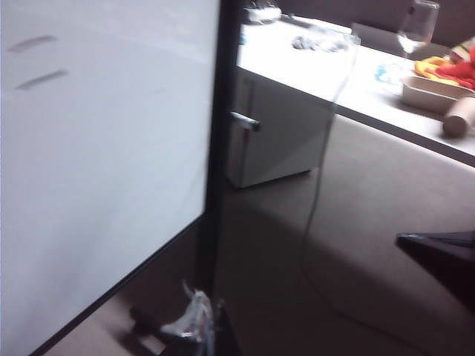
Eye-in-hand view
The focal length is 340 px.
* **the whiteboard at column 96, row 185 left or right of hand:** left
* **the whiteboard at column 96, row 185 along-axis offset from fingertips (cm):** 24.2
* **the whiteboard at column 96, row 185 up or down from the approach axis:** down
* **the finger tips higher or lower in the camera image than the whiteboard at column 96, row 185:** lower
